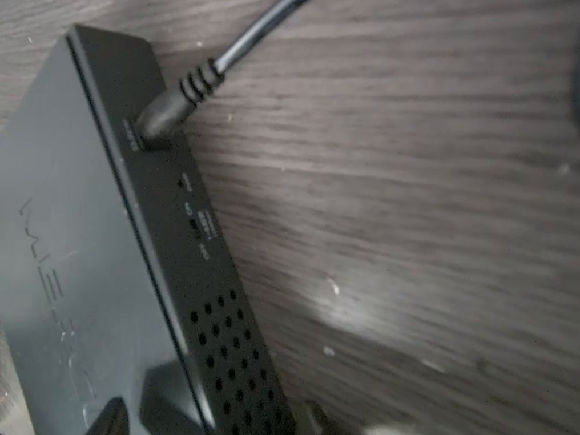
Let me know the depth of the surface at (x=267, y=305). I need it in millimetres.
about 101 mm
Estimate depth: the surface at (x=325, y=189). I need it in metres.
about 0.09 m
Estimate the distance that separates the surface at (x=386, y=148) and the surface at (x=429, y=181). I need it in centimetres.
about 1 cm
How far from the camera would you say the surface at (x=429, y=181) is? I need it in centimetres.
about 8 cm
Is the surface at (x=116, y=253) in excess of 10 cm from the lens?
no
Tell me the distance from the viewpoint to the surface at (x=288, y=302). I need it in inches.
about 4 in
